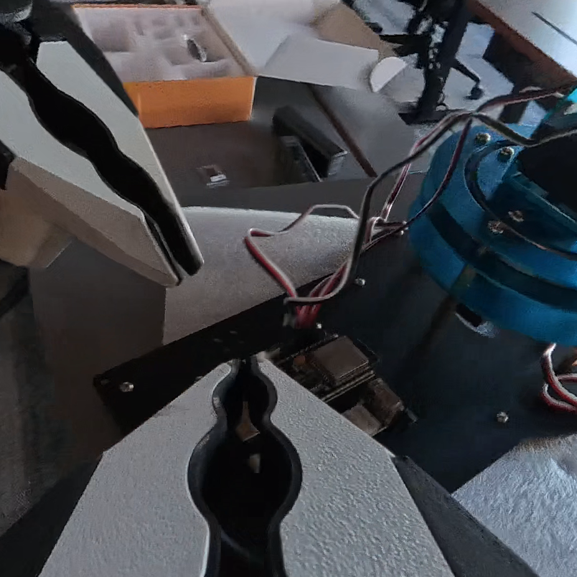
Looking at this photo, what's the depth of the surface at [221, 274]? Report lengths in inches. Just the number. 11.3
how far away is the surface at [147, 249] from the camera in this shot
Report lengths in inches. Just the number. 7.4
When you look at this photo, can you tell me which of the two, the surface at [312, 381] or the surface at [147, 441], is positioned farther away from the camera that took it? surface at [312, 381]
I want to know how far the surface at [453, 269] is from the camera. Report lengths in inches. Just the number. 8.9
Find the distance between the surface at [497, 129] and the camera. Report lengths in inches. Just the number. 8.6
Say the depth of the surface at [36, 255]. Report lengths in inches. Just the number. 7.9
